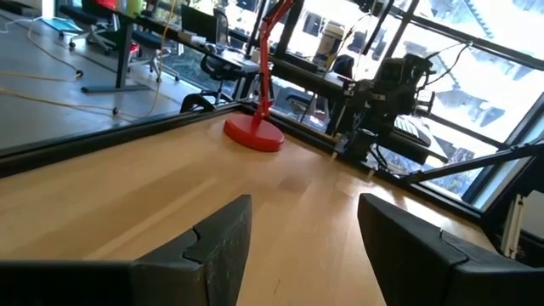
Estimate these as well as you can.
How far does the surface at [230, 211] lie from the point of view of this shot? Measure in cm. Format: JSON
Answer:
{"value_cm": 9}
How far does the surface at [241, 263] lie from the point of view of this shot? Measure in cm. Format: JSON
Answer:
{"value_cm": 9}
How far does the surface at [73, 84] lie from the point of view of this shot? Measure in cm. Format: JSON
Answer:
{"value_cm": 271}
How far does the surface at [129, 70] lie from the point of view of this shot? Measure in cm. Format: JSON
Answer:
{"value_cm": 358}
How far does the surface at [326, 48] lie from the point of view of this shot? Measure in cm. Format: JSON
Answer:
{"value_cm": 140}
